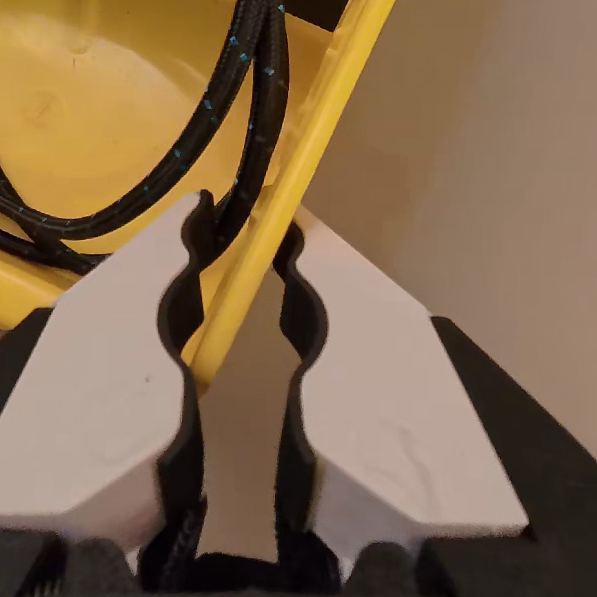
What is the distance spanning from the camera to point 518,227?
223 mm

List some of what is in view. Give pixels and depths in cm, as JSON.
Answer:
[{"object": "yellow bin", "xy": [365, 27], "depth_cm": 11.5}]

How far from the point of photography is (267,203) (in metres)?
0.121

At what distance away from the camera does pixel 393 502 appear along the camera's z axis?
69mm

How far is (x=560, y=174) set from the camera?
228 millimetres

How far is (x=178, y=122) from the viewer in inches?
8.08

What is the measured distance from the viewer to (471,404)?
0.083 m

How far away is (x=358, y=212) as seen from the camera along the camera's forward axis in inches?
8.52
